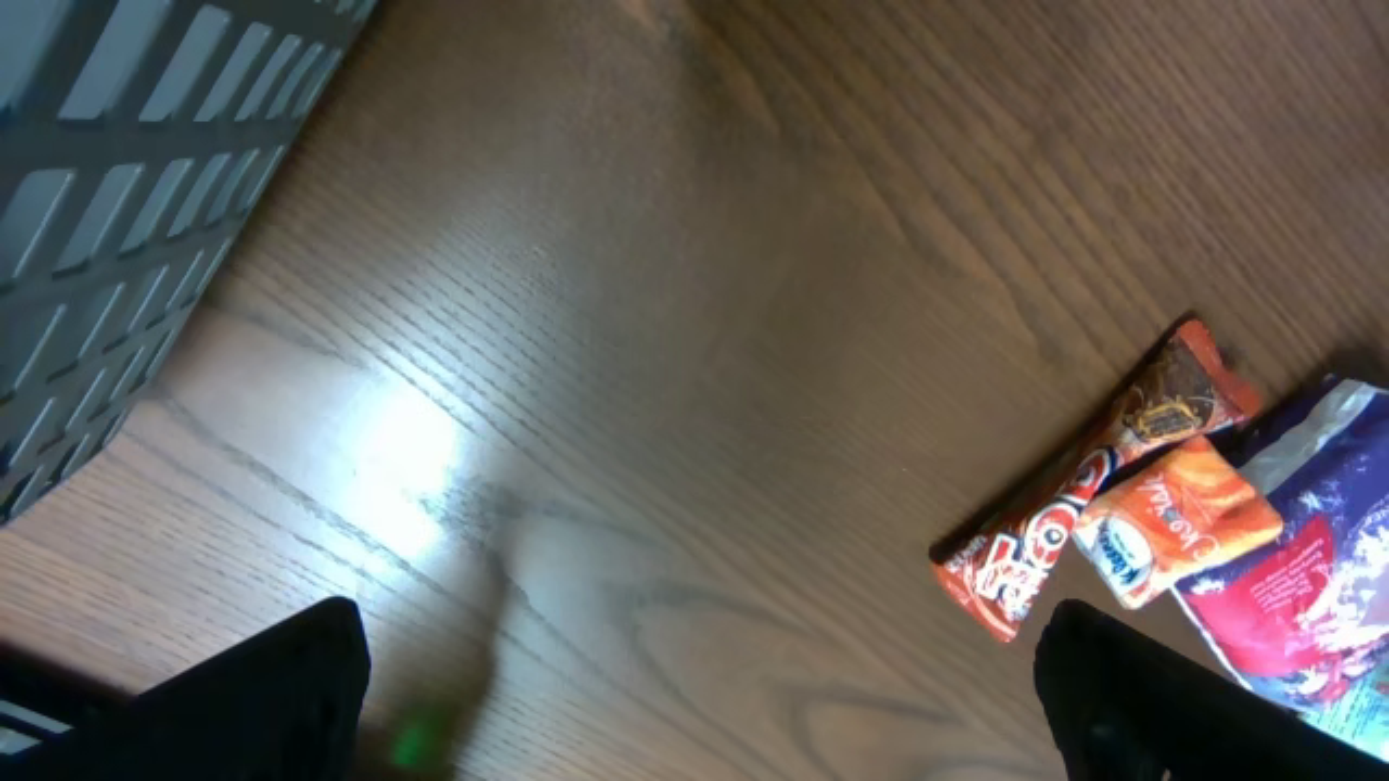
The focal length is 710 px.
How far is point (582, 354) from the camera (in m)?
0.311
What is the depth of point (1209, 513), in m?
0.311
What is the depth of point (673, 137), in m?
0.289
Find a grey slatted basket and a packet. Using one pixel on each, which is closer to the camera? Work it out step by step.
Grey slatted basket: at (161, 90), depth ≈ 13.6 cm
Packet: at (1183, 400), depth ≈ 32.3 cm
Compare the depths: 13.6 < 32.3
Closer: grey slatted basket
